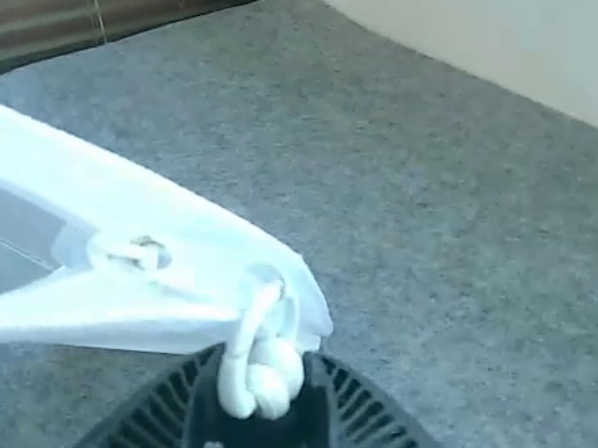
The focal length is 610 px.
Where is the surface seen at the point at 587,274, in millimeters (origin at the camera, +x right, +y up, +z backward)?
(155, -27, -330)

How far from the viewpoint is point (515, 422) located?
26.1 centimetres

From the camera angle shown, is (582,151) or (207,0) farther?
(207,0)

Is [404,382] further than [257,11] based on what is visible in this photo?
No

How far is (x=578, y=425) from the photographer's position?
26.0 centimetres

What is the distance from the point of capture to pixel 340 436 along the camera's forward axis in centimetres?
10.1

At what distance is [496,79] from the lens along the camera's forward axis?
1.570ft

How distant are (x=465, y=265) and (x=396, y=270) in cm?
3.9

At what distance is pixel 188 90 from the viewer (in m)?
0.490

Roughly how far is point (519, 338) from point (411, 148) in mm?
169

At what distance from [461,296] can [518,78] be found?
8.72 inches

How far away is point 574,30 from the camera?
0.415 meters

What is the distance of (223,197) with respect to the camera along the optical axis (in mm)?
384

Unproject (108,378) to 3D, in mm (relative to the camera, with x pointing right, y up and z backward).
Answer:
(-89, -72, -283)

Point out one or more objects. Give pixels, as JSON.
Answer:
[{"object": "white cord knot", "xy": [256, 383]}]

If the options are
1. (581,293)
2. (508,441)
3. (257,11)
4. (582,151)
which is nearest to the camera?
(508,441)

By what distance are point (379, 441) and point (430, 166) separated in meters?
0.326

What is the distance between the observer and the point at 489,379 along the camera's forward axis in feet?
0.914
